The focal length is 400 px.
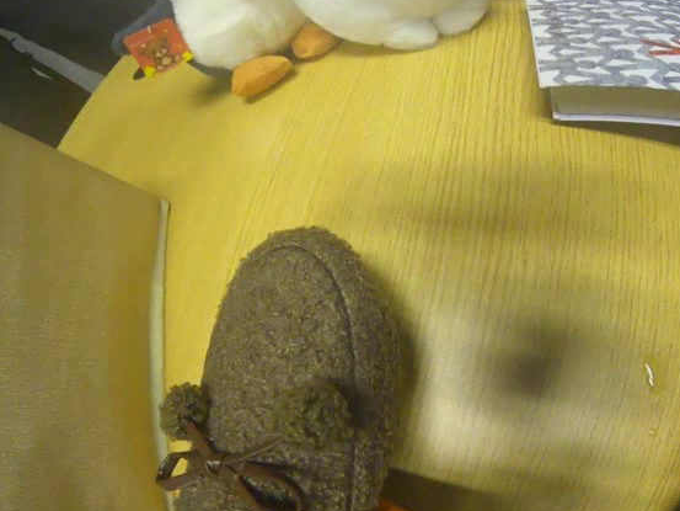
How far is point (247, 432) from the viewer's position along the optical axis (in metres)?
0.108

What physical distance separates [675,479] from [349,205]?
0.801ft

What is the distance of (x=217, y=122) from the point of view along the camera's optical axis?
30.9 cm

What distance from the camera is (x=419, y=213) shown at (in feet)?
0.694

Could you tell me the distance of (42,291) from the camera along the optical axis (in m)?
0.170

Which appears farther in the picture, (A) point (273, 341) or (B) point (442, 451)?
(B) point (442, 451)

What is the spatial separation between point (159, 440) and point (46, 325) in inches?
4.60

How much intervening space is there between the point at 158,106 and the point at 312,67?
0.604ft

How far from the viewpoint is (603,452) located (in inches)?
5.34

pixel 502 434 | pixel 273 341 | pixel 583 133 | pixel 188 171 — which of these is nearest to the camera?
pixel 273 341

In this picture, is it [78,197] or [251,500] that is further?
[78,197]

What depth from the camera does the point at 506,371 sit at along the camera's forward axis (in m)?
0.168

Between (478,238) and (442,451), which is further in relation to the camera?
(478,238)

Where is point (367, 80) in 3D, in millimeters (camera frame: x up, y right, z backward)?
(145, 17, -263)

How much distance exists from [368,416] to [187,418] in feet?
0.216

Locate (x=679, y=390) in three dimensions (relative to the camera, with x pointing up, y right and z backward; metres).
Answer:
(-0.061, 0.162, -0.131)

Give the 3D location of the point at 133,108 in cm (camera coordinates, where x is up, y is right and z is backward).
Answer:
(20.9, -23.3, -39.8)

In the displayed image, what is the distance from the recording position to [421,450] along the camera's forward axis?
0.553 feet

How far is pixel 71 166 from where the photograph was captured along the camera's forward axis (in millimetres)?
205

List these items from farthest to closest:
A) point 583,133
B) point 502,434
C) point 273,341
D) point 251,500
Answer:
point 583,133
point 502,434
point 273,341
point 251,500

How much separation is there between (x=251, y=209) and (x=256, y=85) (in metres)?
0.120

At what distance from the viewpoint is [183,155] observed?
0.311 m

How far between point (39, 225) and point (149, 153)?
0.604ft
